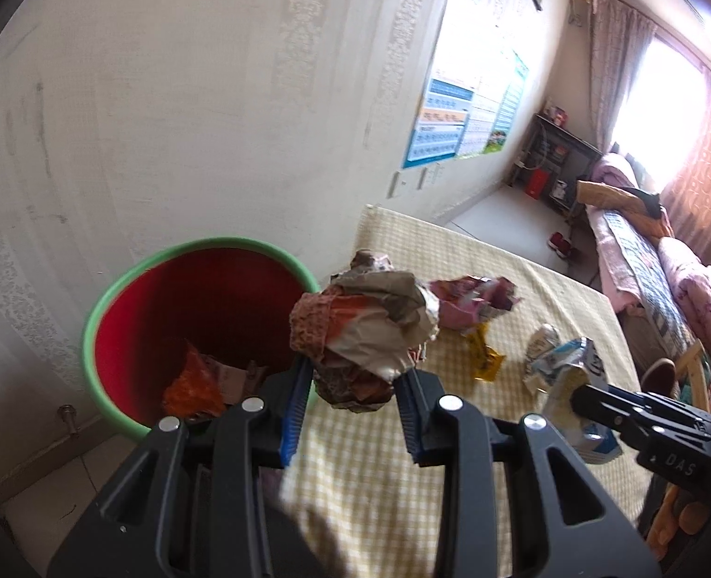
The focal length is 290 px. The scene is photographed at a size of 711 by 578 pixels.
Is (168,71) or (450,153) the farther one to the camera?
(450,153)

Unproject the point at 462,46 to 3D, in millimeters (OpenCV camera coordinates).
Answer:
(319, -707, 571)

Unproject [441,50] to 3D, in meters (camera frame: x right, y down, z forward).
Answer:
(0.229, -0.622, 0.533)

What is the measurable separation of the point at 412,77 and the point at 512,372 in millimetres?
657

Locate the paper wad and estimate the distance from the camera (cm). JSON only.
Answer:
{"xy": [364, 330], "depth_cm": 9.7}

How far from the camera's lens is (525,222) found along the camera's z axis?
1712 mm

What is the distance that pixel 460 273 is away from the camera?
39.4 cm

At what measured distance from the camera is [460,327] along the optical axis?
0.955 feet

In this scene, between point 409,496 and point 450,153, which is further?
point 450,153

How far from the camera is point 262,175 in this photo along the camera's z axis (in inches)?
17.66

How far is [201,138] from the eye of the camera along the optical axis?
317mm

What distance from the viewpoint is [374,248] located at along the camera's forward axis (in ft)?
1.281

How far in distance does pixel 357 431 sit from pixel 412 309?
16.7cm

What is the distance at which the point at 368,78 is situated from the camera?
460mm

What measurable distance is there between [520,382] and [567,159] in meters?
2.785

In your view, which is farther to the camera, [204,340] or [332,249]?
[332,249]

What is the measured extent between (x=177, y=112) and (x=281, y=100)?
17.0 centimetres

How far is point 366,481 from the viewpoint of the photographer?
0.190m

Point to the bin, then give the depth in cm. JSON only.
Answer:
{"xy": [122, 307], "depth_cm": 23.9}
